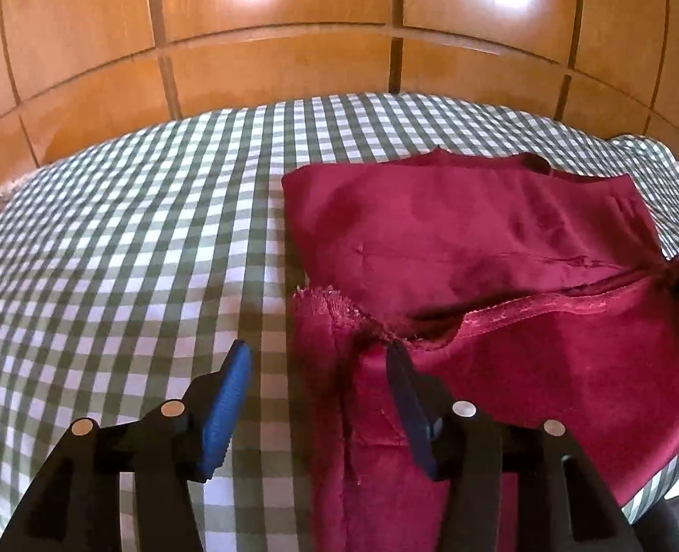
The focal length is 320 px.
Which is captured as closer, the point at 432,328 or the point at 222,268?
the point at 432,328

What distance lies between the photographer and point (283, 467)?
0.129 metres

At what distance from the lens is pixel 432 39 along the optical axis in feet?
1.340

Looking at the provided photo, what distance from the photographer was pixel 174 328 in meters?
0.184

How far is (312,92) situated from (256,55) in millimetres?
111

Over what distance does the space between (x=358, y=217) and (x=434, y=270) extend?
0.064m

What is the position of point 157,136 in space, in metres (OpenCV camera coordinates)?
(-0.261, -0.204, 0.381)

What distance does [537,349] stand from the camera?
0.151 metres

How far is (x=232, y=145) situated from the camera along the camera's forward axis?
351 mm

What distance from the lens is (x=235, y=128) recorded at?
0.382 meters

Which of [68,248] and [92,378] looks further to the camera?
[68,248]

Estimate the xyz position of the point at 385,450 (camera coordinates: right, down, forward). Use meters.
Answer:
(0.021, 0.076, 0.125)

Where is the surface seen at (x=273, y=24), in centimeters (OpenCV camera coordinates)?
(-9.2, -37.4, 36.3)

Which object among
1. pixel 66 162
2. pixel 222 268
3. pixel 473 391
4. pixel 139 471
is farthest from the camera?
pixel 66 162

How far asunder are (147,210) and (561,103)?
0.777 m

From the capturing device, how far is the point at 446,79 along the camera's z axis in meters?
0.465

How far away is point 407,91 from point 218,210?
40.3 centimetres

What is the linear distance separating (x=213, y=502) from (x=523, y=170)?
0.358 meters

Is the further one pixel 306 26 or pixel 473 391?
pixel 306 26

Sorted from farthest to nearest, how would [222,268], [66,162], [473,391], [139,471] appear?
[66,162] > [222,268] > [473,391] > [139,471]

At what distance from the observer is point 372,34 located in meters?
0.397

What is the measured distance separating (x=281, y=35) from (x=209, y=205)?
0.319 meters

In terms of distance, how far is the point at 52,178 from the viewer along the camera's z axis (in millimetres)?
327
